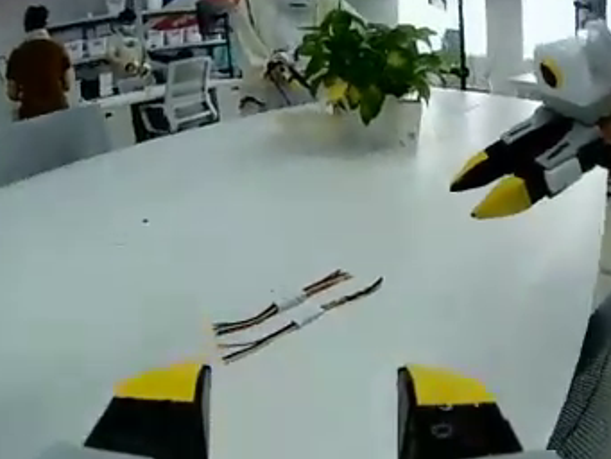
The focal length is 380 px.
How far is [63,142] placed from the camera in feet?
3.217

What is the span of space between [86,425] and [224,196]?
473 mm

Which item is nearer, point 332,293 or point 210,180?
point 332,293

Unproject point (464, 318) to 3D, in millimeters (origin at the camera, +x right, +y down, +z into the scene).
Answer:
(153, 88, 337)

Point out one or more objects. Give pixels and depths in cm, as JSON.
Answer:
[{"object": "potted plant", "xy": [368, 70], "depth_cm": 76.5}]

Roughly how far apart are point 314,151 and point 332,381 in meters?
0.663

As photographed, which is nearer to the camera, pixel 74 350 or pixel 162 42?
pixel 74 350

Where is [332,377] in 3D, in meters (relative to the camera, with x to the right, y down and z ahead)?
(0.021, 0.121, 0.292)

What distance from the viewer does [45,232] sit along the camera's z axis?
21.88 inches

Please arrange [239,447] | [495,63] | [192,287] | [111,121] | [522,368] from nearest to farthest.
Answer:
[239,447] < [522,368] < [192,287] < [111,121] < [495,63]

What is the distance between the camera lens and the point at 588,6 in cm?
187.8

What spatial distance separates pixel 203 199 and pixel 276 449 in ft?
1.610

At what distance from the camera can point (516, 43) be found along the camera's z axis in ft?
13.819

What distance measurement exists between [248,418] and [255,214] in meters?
0.366

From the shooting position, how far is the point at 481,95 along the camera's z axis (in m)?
1.630

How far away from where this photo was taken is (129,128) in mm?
2843

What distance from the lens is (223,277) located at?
0.431 m

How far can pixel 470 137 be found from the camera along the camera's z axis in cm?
92.8
